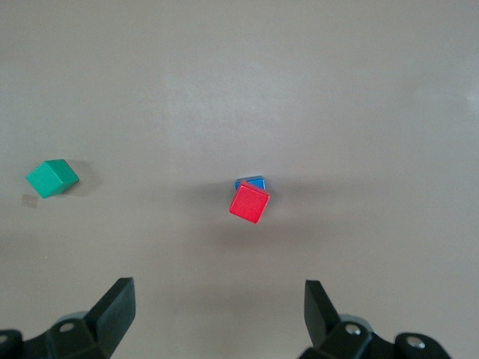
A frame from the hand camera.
**Question:** If this photo were printed on thin paper and held up to a light, would the red block at (250, 201) look to the left or right of the green cube at (54, 176) when seen from the front?
**Answer:** Right

**Question:** If the robot shifts sideways to the camera's right, does it go toward or away from the green cube at (54, 176)?
**Answer:** Away from

